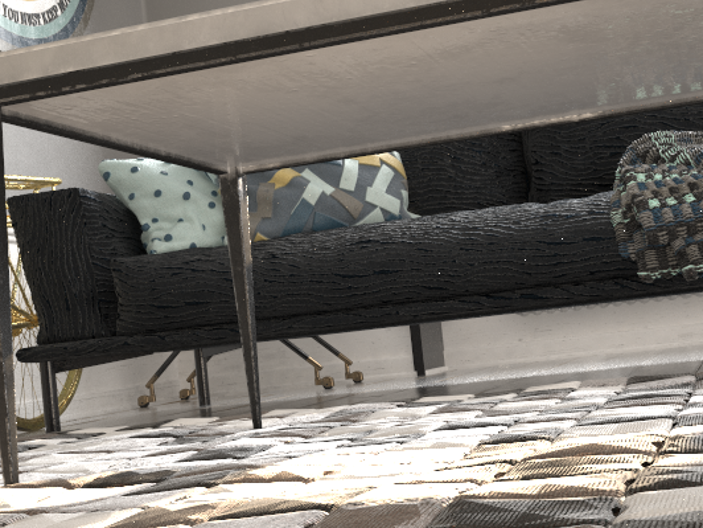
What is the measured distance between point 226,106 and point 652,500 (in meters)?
0.93

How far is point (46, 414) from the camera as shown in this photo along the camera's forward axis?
2777 mm

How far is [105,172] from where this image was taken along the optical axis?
291cm

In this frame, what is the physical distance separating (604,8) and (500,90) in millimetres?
371

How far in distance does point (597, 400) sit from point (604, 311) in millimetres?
2686

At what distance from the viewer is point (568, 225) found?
2377 millimetres

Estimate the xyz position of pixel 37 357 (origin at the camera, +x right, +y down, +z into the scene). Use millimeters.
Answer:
(-727, 218, 2751)

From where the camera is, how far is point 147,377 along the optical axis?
4.28 m

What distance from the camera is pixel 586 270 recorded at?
2.34 metres

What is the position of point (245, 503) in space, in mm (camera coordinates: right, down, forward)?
(-84, 189, 926)

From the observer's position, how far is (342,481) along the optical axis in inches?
41.0

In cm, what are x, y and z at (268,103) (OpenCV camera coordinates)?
(-11, -21, 151)

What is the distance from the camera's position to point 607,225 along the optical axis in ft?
7.69

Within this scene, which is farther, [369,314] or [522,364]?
[522,364]

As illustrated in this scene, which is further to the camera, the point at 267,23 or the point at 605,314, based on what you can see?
the point at 605,314

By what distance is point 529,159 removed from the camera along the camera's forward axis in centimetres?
306

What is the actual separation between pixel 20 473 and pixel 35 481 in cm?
22

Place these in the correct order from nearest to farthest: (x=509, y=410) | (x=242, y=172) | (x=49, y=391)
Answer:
(x=509, y=410)
(x=242, y=172)
(x=49, y=391)

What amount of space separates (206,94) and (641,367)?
1867 millimetres

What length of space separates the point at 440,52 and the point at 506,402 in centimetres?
71

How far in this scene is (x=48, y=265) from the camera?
279 cm

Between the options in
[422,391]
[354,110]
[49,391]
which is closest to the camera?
[354,110]

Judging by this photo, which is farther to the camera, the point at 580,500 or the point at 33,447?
the point at 33,447
